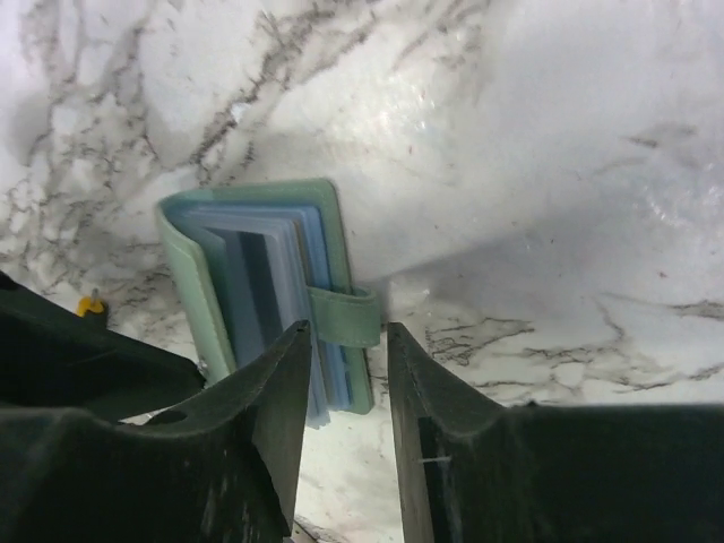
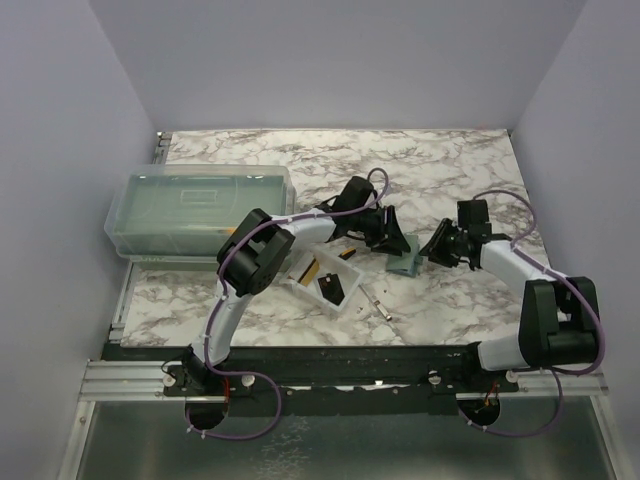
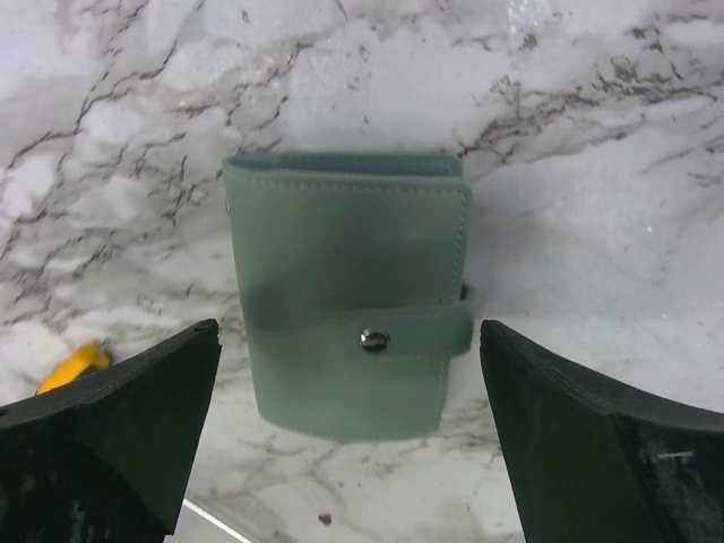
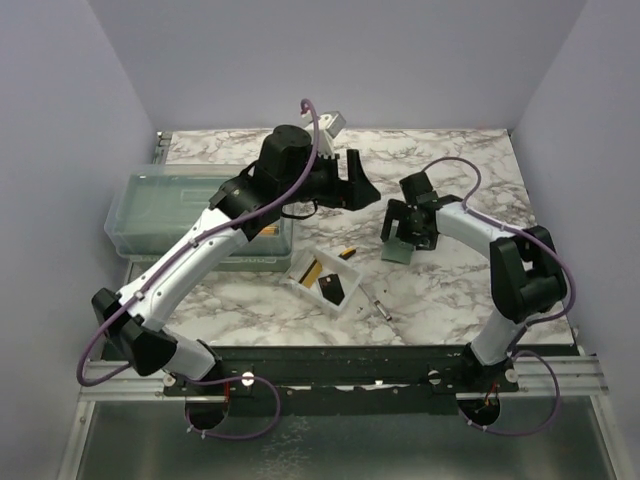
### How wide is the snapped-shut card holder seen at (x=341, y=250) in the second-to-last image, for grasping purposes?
80 millimeters

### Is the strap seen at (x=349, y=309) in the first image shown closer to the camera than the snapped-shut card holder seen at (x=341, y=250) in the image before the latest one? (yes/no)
no

